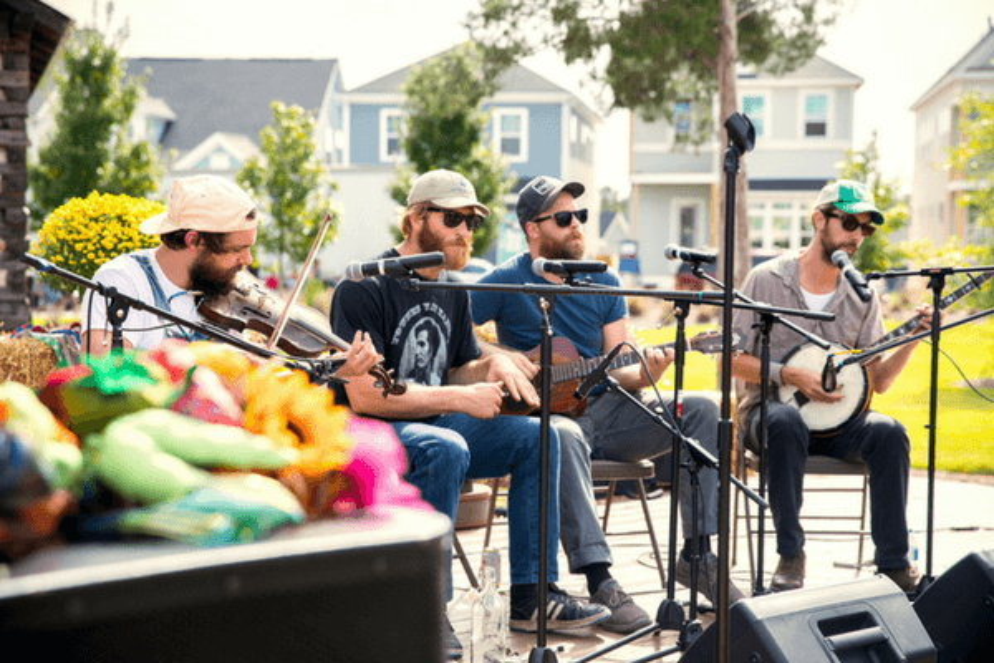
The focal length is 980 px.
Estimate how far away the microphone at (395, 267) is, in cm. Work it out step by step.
Edges: (345, 272), (444, 260)
True size across the line of sight ~ 23.7 cm
Size in the image = sqrt((444 - 345)**2 + (272 - 260)**2) = 100 px
Depth = focal length * true size / size in the image = 980 * 23.7 / 100 = 232.3 cm
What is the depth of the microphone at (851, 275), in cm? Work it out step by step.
Edges: (834, 251), (871, 298)
True size across the line of sight ~ 17.4 cm
Size in the image = sqrt((871 - 834)**2 + (298 - 251)**2) = 60 px
Depth = focal length * true size / size in the image = 980 * 17.4 / 60 = 284.2 cm
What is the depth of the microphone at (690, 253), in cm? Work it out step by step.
Edges: (664, 250), (717, 258)
True size across the line of sight ~ 14.7 cm
Size in the image = sqrt((717 - 664)**2 + (258 - 250)**2) = 54 px
Depth = focal length * true size / size in the image = 980 * 14.7 / 54 = 266.8 cm
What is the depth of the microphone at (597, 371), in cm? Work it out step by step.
Edges: (624, 342), (576, 399)
True size across the line of sight ~ 20.3 cm
Size in the image = sqrt((624 - 576)**2 + (399 - 342)**2) = 75 px
Depth = focal length * true size / size in the image = 980 * 20.3 / 75 = 265.3 cm
